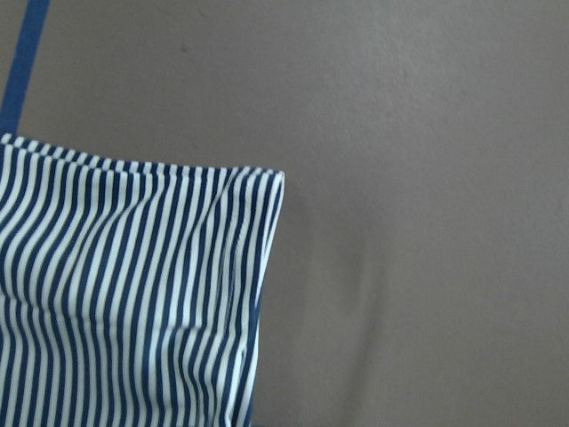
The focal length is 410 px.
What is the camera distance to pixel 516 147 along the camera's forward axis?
0.23m

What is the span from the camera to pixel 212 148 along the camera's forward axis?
211 millimetres

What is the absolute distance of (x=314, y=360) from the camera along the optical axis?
21.0 centimetres

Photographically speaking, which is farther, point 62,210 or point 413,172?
point 413,172

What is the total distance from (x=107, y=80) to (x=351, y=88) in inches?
4.95

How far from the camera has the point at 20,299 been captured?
18.3 cm

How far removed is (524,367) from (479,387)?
0.094ft

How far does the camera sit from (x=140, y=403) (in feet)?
0.62

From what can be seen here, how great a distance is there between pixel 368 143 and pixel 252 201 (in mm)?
72

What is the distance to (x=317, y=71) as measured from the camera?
21.9 cm

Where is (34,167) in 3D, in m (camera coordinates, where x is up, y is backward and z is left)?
(0.021, -0.195, 0.120)

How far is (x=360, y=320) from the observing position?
8.48 inches

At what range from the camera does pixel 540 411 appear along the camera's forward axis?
22.6 cm

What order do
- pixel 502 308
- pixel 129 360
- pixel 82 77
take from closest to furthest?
1. pixel 129 360
2. pixel 82 77
3. pixel 502 308

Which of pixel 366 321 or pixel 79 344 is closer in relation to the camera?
pixel 79 344

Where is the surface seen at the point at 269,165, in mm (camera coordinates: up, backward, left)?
(24, -213, 8)

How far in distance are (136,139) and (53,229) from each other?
0.189 ft

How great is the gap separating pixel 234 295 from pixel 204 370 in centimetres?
3.5

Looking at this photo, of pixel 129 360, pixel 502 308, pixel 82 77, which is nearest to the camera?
pixel 129 360

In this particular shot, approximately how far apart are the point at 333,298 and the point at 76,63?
176mm

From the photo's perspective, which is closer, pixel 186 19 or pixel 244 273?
pixel 244 273

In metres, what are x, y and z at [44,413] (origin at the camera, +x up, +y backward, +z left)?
(-0.094, -0.190, 0.112)

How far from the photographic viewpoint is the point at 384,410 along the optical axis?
21.5cm
